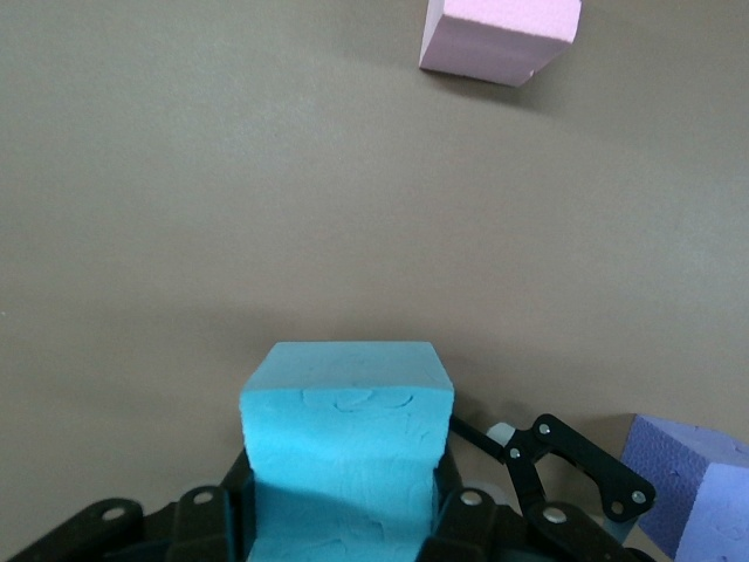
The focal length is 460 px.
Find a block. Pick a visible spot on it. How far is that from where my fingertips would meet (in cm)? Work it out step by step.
Where the fingertips would meet: at (349, 457), depth ≈ 16.4 cm
Block: at (346, 418), depth ≈ 12.7 cm
Ahead = object depth - fingertip depth = 12.7 - 16.4 = -3.7 cm
Right of the fingertips ≈ 0.2 cm
Down from the fingertips ≈ -2.5 cm
Straight-line distance = √(ahead² + right² + down²) = √((-3.7)² + 0.2² + (-2.5)²) = 4.5 cm
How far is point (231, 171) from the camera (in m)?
0.252
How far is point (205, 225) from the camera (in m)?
0.255
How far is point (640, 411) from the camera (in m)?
0.291
